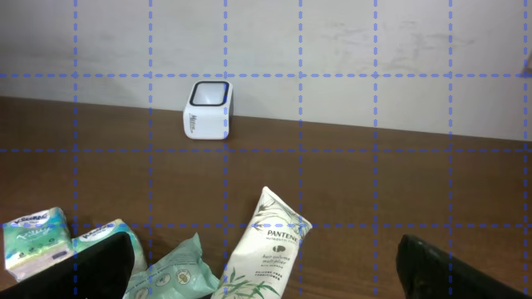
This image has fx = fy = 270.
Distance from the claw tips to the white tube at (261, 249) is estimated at 18.3 cm.
